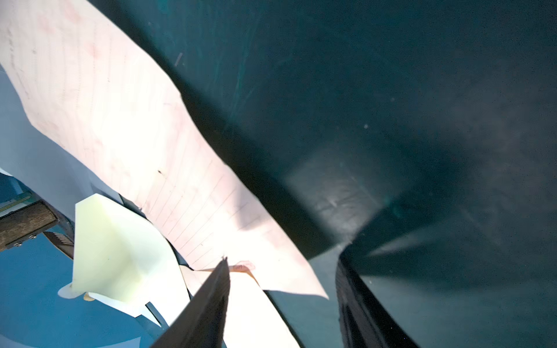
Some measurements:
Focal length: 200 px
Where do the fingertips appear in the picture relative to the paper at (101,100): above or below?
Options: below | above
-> below
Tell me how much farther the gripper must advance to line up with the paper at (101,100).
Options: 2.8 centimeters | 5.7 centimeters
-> 5.7 centimeters
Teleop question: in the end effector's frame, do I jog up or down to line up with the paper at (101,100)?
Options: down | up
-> up
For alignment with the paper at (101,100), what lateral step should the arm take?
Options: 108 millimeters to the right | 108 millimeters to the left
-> 108 millimeters to the left
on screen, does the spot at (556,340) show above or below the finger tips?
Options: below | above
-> below
